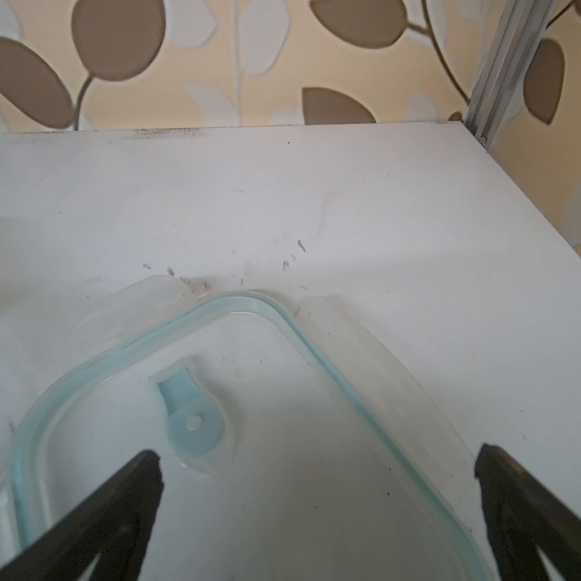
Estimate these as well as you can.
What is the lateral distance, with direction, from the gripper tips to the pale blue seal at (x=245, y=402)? 4.0 centimetres left
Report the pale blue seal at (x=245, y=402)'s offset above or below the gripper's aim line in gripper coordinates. 5.0 centimetres down
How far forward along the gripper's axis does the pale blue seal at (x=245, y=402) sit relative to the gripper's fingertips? 7.5 centimetres
